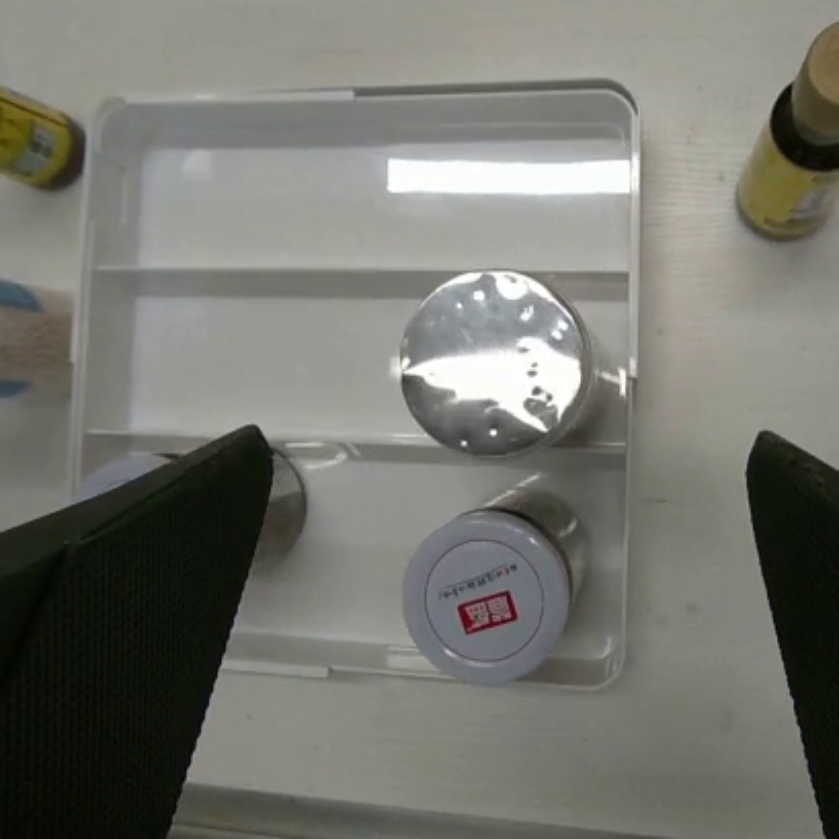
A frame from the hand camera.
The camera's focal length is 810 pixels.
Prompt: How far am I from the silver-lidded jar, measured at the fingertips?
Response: 9.3 cm

